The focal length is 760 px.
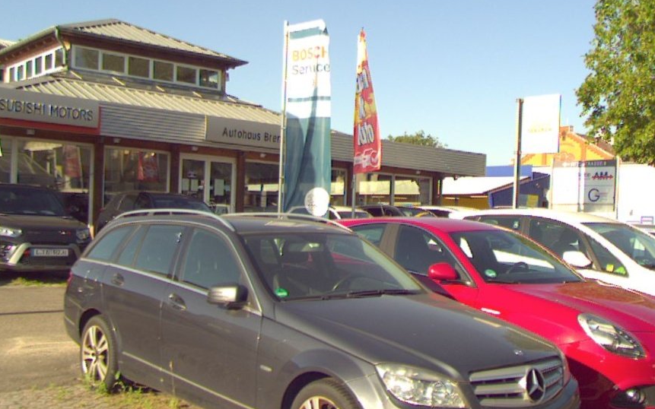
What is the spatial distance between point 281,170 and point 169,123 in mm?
3866

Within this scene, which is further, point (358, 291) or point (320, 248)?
point (320, 248)

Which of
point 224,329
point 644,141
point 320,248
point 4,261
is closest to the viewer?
point 224,329

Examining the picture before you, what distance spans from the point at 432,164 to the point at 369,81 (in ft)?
27.6

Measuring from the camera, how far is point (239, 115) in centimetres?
2406

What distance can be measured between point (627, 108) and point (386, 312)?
114 ft

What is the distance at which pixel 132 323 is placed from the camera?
5.56m

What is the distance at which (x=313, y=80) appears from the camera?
1589cm

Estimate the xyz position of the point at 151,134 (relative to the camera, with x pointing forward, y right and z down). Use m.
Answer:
(18.06, -4.22, -1.61)

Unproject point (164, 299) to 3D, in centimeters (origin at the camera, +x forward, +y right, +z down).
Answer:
(519, -113, 64)

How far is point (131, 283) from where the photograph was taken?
5.62 metres

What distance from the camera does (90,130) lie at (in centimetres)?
1707

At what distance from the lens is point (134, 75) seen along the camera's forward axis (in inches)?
980

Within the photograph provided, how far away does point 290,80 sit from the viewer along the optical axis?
16.2 meters

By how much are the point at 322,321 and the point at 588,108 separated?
36.3m

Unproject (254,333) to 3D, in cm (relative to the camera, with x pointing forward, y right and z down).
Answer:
(448, -44, 74)

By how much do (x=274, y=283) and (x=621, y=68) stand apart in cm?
3643

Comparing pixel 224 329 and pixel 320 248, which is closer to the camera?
pixel 224 329

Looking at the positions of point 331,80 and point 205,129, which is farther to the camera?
point 205,129

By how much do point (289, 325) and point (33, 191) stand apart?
11.2 metres

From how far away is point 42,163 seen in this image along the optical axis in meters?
33.7

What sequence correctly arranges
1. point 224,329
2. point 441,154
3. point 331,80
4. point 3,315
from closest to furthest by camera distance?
point 224,329 < point 3,315 < point 331,80 < point 441,154

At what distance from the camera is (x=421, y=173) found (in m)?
26.1
